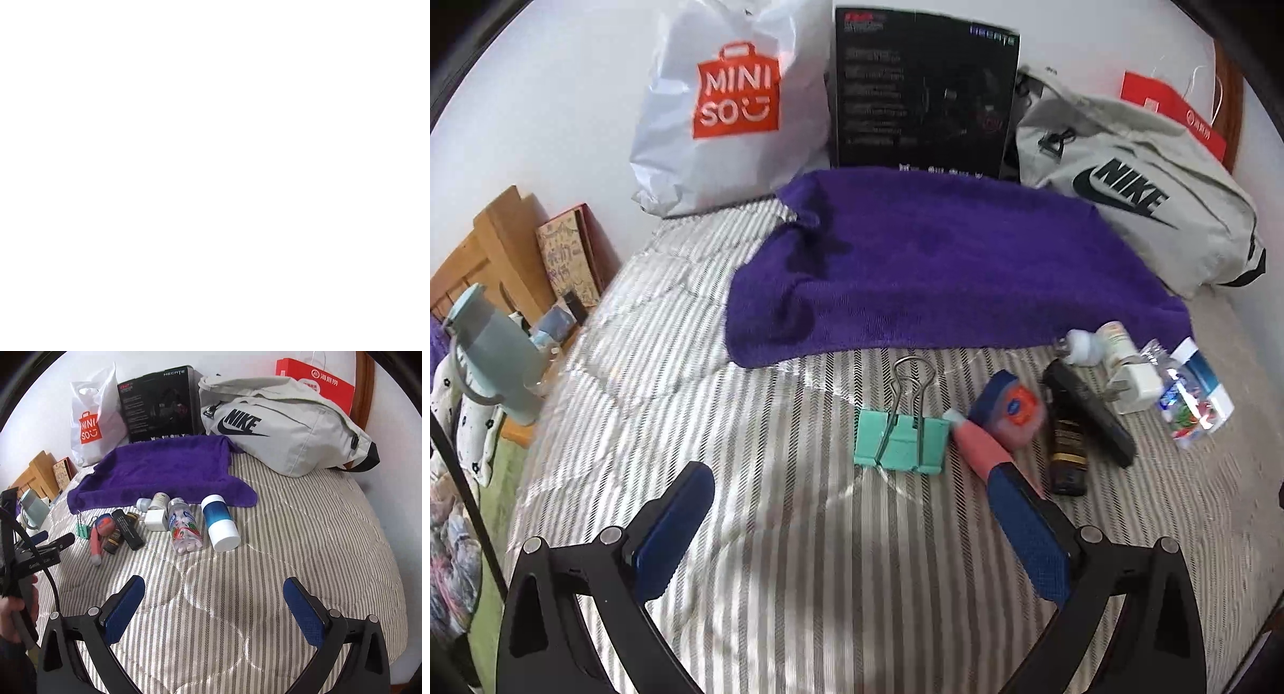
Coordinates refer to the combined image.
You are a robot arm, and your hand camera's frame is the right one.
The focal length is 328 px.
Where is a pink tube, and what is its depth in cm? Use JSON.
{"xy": [974, 446], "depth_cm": 14.2}
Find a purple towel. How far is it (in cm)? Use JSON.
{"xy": [942, 266], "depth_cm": 23.5}
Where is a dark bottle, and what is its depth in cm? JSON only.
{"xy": [1068, 441], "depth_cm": 14.1}
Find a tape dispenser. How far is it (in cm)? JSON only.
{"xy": [1010, 408], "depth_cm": 14.5}
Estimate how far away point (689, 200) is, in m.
0.296
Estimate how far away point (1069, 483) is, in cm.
12.8
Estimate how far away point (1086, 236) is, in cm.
27.9
